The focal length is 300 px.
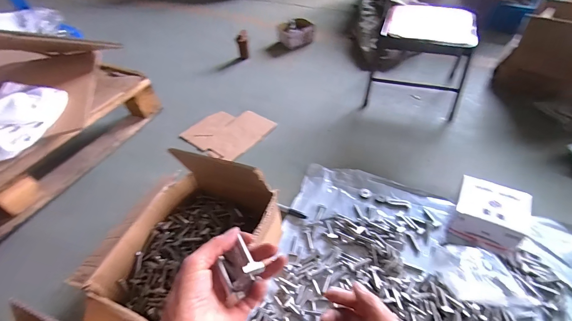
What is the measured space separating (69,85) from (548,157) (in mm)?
1611

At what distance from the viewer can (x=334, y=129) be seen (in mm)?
1081

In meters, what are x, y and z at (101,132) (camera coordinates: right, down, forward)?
(-0.683, -0.102, 1.109)

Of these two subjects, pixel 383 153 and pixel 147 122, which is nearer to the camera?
pixel 383 153

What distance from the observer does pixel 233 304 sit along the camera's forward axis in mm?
302

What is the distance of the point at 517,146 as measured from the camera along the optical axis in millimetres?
980

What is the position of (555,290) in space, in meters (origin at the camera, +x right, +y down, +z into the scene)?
(0.577, 0.278, 0.641)

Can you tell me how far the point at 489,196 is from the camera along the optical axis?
72.8 cm

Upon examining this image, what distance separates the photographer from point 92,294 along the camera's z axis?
557 millimetres

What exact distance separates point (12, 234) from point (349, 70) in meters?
1.300

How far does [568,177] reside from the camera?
88.7cm

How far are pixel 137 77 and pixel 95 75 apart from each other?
175mm

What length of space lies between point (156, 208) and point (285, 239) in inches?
12.91

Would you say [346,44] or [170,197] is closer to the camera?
[170,197]

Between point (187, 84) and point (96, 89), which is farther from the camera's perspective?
point (187, 84)

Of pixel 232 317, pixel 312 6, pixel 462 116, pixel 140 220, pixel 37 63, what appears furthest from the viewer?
pixel 312 6

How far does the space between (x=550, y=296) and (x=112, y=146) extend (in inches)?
52.47

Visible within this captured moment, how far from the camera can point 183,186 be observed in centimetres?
75.1

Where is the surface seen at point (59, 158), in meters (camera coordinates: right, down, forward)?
(-0.773, -0.006, 1.023)

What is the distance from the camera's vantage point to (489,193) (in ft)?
2.406

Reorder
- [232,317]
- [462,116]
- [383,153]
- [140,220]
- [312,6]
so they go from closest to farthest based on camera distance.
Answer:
1. [232,317]
2. [140,220]
3. [383,153]
4. [462,116]
5. [312,6]

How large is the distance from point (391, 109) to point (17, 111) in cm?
119.8

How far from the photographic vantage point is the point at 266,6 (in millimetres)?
2347
